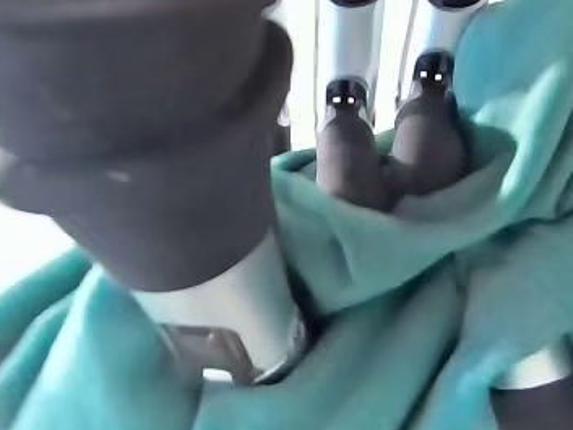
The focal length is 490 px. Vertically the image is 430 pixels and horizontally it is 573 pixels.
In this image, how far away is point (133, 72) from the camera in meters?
0.05

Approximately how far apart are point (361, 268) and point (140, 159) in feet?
0.12

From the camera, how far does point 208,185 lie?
6.6 cm

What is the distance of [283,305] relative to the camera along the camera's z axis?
8.0 cm

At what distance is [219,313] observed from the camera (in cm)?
7.8

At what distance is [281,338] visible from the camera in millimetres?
81

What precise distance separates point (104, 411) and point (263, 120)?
0.05m

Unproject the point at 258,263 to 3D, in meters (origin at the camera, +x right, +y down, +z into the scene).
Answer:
(-0.004, 0.007, 0.077)

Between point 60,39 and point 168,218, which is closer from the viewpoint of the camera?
point 60,39

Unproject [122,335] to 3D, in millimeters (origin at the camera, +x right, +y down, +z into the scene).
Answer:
(-25, 18, 81)

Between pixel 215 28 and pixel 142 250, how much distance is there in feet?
0.11

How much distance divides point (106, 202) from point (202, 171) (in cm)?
1.2

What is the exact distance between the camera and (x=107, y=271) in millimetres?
77

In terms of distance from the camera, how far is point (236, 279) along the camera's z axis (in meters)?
0.08

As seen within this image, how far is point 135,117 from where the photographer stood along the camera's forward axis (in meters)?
0.06

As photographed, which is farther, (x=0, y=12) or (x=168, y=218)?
(x=168, y=218)

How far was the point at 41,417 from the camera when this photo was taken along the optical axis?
0.08m

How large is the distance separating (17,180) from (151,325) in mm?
32

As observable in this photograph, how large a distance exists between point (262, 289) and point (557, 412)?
6.5 centimetres

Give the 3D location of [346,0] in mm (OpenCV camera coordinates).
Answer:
(14, -49, 107)
